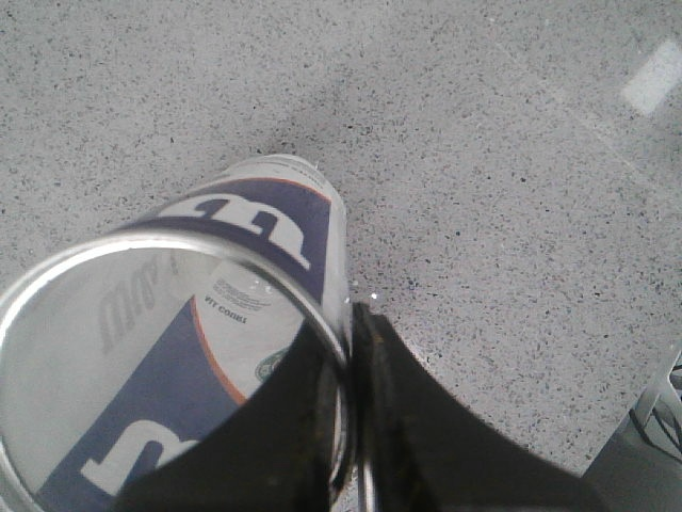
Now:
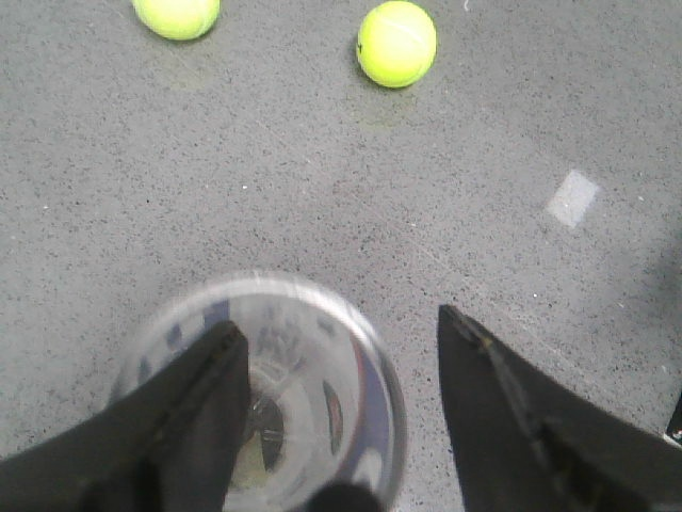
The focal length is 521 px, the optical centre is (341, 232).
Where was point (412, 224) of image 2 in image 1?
[491, 18]
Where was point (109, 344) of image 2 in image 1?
[169, 108]
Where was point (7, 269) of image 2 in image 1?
[68, 25]
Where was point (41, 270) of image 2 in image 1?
[100, 29]
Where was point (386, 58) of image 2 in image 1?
out of view
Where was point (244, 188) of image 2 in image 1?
out of view
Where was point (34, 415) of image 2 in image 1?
[99, 166]
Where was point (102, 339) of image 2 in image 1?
[162, 104]
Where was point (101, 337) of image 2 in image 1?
[161, 101]
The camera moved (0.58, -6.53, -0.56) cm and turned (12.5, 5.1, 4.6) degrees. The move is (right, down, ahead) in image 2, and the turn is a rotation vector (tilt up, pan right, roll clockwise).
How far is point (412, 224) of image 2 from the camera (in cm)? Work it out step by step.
In image 1: (491, 18)
Lens distortion: small
With the camera's turn undone = (491, 18) rotated by (-12.5, -5.1, -4.6) degrees = (422, 136)
Disparity in y = 136 - 224 = -88 px
Pixels from centre = 136 - 232 = -96 px
Depth = (focal length · move down - pixels from centre · move ahead) / disparity = (521 · (-6.53) - (-96) · (-0.56)) / (-88) = (-3402.13 - 53.76) / (-88) = -3455.89 / (-88) = 39.3 cm
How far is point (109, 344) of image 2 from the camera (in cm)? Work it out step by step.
In image 1: (169, 108)
Lens distortion: small
With the camera's turn undone = (169, 108) rotated by (-12.5, -5.1, -4.6) degrees = (116, 238)
Disparity in y = 238 - 344 = -106 px
Pixels from centre = 238 - 232 = 6 px
Depth = (focal length · move down - pixels from centre · move ahead) / disparity = (521 · (-6.53) - 6 · (-0.56)) / (-106) = (-3402.13 - (-3.36)) / (-106) = -3398.77 / (-106) = 32.1 cm
